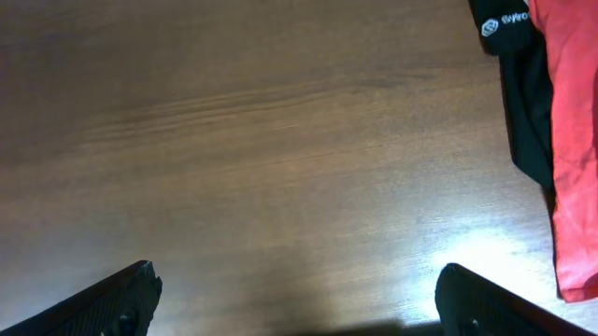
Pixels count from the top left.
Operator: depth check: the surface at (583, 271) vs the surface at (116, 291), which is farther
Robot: the surface at (583, 271)
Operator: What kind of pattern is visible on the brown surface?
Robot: The brown surface has a wood-grain pattern of streaks running roughly across the image.
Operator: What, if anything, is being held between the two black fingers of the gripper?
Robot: Nothing is being held.
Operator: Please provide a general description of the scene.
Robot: The photo shows a brown, wood-like surface viewed from above, most of which is bare. Red and black fabric lies along the right side, and a bright reflection shines on the surface towards the lower right. Two black gripper fingers enter from the bottom corners of the image.
